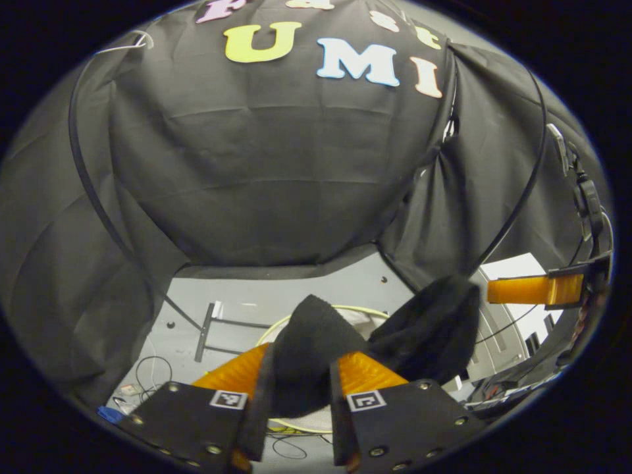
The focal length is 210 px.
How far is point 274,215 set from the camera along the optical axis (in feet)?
3.132

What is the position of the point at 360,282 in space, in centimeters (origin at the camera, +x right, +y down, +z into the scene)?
(25.6, 29.0, 115.4)

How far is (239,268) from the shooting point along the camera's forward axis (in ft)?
3.847

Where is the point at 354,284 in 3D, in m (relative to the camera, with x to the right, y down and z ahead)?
(0.220, 0.300, 1.145)

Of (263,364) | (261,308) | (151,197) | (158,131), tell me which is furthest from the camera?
(261,308)

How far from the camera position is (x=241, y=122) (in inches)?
25.37

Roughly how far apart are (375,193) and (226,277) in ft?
3.174

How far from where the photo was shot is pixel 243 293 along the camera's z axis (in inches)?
42.07

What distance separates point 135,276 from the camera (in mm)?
712

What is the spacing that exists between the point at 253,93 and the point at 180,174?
486 mm

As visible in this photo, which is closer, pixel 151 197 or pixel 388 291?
pixel 151 197

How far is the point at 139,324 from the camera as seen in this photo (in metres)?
0.697

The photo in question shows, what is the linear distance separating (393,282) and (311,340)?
1.157m

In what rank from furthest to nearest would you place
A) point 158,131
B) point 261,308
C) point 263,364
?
point 261,308 → point 158,131 → point 263,364

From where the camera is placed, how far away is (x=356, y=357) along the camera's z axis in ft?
0.342

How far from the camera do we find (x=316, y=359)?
10.4 cm

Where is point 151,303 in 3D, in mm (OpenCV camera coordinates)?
(-869, 406, 808)

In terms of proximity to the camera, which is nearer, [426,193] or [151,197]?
[151,197]

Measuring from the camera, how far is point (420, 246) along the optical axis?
1.121 metres

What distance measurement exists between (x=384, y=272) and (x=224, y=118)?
1.217 meters

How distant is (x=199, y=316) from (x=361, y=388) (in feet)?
3.727

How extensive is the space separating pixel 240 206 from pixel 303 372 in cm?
89.4

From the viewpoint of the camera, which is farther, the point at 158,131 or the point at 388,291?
the point at 388,291
